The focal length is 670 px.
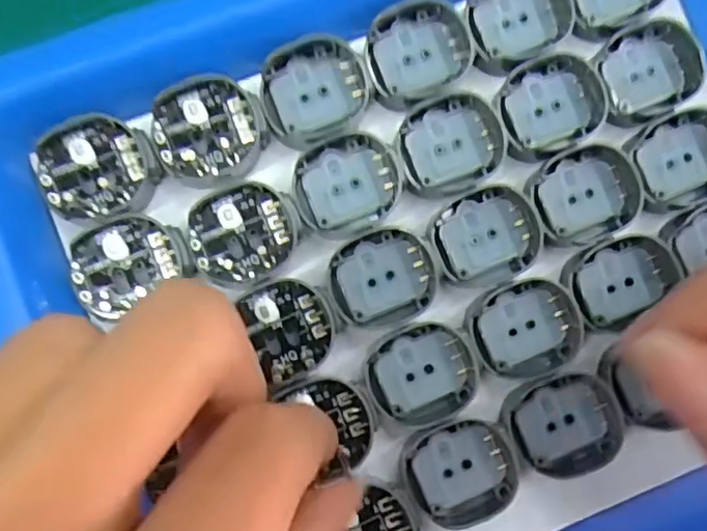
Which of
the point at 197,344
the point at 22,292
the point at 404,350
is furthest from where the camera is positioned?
the point at 404,350

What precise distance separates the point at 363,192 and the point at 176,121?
5.2 cm

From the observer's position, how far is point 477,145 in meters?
0.18

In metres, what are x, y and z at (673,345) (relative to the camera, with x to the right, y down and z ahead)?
(0.058, 0.015, 0.122)

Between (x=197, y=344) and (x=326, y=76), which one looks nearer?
(x=197, y=344)

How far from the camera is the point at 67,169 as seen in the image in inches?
6.71

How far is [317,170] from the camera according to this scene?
0.18 meters

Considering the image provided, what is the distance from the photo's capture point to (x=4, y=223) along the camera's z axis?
0.519 feet

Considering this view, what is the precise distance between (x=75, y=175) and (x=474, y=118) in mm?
106

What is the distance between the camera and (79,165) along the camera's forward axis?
6.69 inches

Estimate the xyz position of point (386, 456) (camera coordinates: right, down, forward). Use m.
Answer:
(0.009, 0.051, 0.179)

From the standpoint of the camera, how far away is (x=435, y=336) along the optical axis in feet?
0.58

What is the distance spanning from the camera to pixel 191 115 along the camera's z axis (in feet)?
0.57

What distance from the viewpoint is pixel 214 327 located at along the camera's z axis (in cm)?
10.7

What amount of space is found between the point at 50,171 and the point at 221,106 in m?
0.05

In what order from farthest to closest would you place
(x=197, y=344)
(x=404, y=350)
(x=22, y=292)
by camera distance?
(x=404, y=350), (x=22, y=292), (x=197, y=344)

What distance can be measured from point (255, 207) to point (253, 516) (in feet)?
0.31

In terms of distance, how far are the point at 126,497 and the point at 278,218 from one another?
0.312 ft

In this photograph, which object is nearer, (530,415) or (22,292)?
(22,292)

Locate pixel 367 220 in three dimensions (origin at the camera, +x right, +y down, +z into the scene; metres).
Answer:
(0.004, -0.012, 0.179)

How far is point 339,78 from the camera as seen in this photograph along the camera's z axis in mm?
180

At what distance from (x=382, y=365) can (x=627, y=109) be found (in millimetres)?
98
